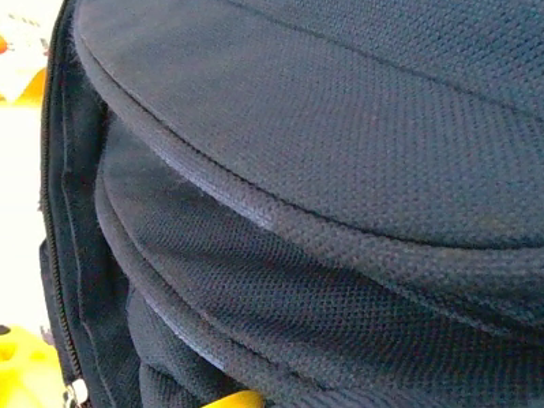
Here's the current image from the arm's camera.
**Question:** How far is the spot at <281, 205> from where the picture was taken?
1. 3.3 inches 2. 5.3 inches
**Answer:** 1

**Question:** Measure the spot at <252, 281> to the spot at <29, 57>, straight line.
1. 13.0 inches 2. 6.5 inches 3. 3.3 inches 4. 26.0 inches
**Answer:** 1

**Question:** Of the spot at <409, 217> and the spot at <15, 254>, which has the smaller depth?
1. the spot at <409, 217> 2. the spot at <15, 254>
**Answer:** 1

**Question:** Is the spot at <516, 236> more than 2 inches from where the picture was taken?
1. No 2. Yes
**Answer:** 2

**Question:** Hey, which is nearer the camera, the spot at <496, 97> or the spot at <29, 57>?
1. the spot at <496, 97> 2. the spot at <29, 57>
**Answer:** 1

